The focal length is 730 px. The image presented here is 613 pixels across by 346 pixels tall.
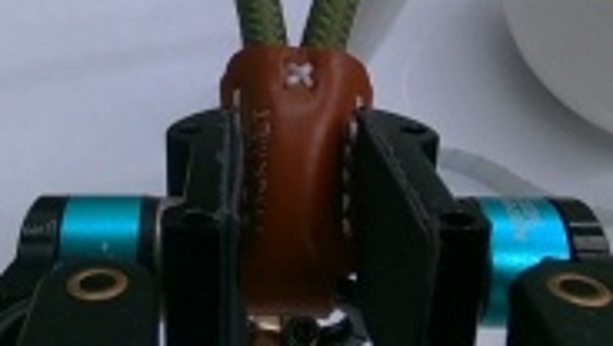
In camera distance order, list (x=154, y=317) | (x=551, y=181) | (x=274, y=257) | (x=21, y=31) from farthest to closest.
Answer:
1. (x=551, y=181)
2. (x=21, y=31)
3. (x=274, y=257)
4. (x=154, y=317)

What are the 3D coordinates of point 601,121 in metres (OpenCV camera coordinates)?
(0.111, -0.020, 0.289)

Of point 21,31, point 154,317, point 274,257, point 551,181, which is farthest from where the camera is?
point 551,181

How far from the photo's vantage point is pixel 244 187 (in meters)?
0.098

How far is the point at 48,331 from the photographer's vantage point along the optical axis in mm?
62

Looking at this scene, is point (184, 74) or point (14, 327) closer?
point (14, 327)

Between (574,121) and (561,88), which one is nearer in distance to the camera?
(561,88)

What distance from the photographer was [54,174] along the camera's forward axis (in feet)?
0.841

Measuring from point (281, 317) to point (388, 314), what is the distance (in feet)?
0.071

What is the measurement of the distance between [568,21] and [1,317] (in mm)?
236

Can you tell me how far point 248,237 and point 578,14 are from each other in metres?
0.196

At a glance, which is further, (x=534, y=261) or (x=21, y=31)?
(x=21, y=31)

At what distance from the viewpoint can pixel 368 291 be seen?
3.86 inches

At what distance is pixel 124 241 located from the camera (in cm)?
8.2

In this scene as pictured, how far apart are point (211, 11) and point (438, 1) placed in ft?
0.331

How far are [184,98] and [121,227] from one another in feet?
0.679

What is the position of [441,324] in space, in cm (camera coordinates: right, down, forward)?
(1.4, 1.6, 8.1)

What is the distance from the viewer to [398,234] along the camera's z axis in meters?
0.087

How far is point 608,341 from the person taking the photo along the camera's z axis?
0.067 meters

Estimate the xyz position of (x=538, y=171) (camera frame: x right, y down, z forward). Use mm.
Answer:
(91, -1, 300)

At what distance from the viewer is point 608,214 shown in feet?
0.994

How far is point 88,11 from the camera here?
0.289m
